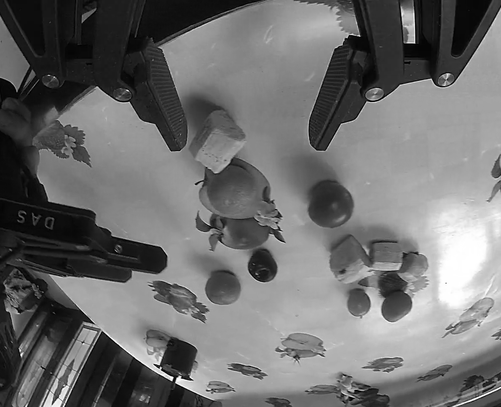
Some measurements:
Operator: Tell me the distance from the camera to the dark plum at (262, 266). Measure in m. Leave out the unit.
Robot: 0.22
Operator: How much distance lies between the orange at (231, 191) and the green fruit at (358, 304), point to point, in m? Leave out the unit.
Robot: 0.17
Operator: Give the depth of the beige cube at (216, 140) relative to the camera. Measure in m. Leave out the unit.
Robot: 0.15
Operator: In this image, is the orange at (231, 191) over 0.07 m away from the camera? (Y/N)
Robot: Y
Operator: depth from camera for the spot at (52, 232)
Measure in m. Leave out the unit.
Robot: 0.09
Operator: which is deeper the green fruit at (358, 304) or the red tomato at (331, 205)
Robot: green fruit
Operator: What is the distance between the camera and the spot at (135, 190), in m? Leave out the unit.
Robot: 0.22
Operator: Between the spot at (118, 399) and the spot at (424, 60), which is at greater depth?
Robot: spot at (118, 399)
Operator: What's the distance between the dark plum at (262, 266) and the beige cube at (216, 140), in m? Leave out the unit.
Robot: 0.12
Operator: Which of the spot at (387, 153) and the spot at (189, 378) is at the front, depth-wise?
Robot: spot at (387, 153)
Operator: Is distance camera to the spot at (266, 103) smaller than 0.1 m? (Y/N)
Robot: N
